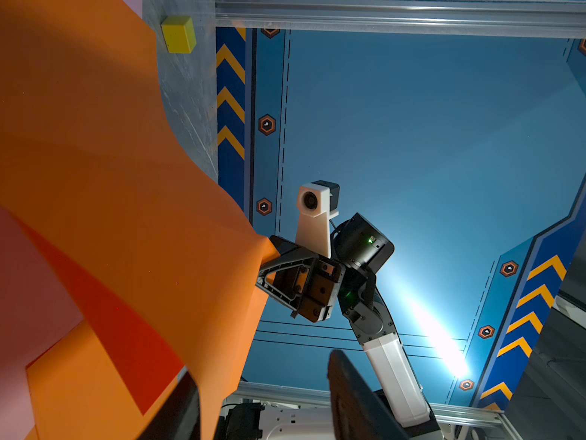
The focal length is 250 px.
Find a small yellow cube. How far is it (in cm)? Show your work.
Location: (177, 27)
Endpoints: (164, 38), (193, 31)
Span in pixels = sqrt((193 - 164)**2 + (38 - 31)**2) = 30 px
True span ~ 3.7 cm
Depth = focal length * true span / span in pixels = 250 * 3.7 / 30 = 30.8 cm
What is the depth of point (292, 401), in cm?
85.1
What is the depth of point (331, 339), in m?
0.798
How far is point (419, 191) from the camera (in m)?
0.641
